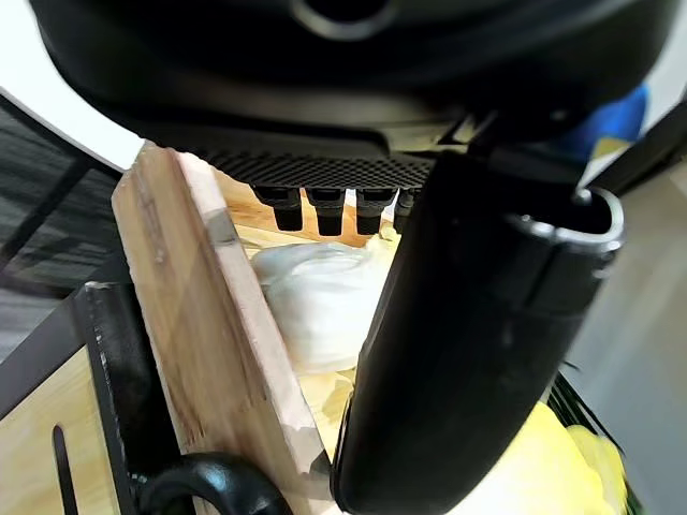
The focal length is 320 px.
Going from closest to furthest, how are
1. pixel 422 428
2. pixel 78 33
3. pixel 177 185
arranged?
pixel 78 33 < pixel 422 428 < pixel 177 185

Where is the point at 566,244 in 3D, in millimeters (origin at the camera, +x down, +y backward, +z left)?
(-4, -44, -28)

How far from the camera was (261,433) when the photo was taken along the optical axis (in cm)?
9.7

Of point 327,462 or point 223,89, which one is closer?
point 223,89

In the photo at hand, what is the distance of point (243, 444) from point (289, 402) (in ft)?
0.068

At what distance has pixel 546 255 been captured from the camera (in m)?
0.045

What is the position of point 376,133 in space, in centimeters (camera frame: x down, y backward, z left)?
(-2.3, -5.4, -0.3)

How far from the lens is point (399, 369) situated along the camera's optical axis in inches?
2.33

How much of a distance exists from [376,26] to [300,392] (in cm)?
9.4

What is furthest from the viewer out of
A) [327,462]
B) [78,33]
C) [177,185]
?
[177,185]

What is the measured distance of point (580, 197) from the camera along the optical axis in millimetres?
51

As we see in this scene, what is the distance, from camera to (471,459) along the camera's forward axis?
64 millimetres

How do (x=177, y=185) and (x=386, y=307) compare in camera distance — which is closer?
(x=386, y=307)

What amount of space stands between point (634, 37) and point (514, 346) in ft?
0.141

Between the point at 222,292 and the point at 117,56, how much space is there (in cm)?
7.6

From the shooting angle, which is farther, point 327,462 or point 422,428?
point 327,462

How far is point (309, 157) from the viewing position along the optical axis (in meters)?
0.065

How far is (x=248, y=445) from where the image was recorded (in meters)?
0.099

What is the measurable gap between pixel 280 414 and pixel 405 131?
8.3 centimetres

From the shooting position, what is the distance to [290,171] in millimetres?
74

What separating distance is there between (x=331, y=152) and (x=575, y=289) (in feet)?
0.154

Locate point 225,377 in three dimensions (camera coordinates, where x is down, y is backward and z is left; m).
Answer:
(0.035, -0.106, 0.044)

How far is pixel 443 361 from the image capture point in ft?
0.180
